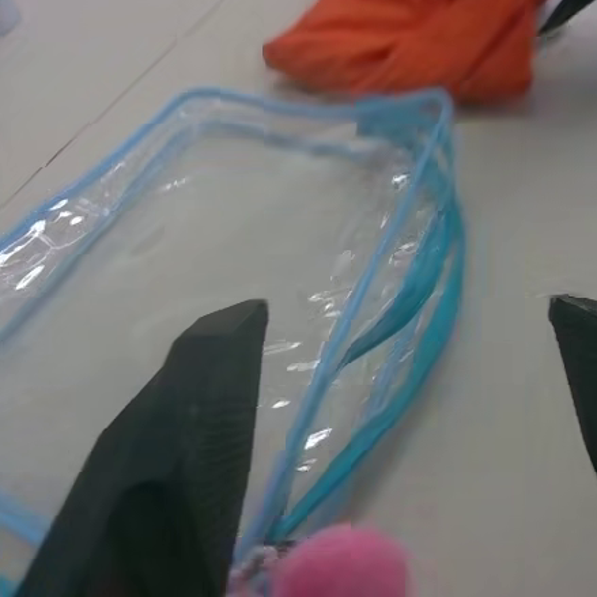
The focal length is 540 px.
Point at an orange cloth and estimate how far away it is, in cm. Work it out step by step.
Position in the image: (400, 21)
Opposite edges: (293, 26), (536, 26)
Size in the image = 536 - 293 = 243 px
True size ≈ 16.1 cm
Distance from the camera = focal length × true size / size in the image = 540 × 16.1 / 243 = 35.8 cm
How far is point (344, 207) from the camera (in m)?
0.289
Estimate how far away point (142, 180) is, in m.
0.318
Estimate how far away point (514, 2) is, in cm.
31.6
